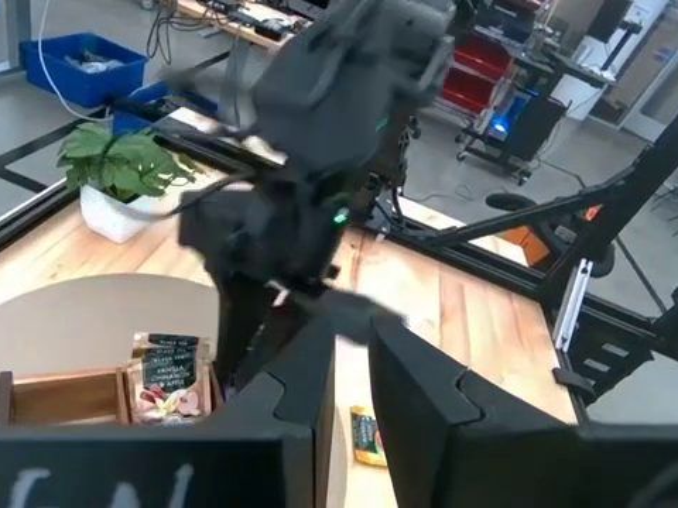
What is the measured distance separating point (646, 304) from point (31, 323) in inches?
134.69

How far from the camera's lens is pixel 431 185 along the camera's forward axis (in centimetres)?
328.8

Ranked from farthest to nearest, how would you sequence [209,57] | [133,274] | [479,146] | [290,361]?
[479,146] > [209,57] > [133,274] > [290,361]

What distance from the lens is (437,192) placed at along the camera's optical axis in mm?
3208

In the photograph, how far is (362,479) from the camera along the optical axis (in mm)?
429

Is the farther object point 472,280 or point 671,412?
point 671,412

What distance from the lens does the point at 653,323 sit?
861 millimetres

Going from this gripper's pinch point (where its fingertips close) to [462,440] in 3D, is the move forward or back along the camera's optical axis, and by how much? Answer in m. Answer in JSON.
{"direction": "back", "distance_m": 0.052}

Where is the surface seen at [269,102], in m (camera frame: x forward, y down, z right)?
(0.215, -0.072, -0.033)

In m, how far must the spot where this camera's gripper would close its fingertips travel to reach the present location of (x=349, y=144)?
0.13

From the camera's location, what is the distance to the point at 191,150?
0.76m

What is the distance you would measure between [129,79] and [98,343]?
8.559ft

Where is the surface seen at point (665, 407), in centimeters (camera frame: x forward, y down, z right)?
(222.2, 72.2, 153.6)

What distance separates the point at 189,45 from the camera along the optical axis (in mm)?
3511

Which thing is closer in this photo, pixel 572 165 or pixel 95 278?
pixel 95 278

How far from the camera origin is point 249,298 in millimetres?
302

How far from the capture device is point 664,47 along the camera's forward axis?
412.3cm

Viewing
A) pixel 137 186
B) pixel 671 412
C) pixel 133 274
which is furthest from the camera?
pixel 671 412

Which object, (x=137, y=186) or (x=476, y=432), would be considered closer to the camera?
(x=476, y=432)

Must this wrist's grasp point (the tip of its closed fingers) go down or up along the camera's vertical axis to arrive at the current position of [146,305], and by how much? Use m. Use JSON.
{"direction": "down", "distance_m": 0.037}

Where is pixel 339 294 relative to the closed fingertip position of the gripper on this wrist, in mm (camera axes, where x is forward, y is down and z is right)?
(147, 2, -3)

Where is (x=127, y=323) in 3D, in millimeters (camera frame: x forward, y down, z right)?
(463, 73, -221)

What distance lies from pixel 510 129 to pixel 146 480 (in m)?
4.17

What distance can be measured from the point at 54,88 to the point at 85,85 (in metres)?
0.20

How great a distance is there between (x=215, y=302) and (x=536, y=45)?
3.89m

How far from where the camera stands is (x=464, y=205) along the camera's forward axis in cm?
320.8

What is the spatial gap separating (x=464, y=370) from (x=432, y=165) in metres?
3.65
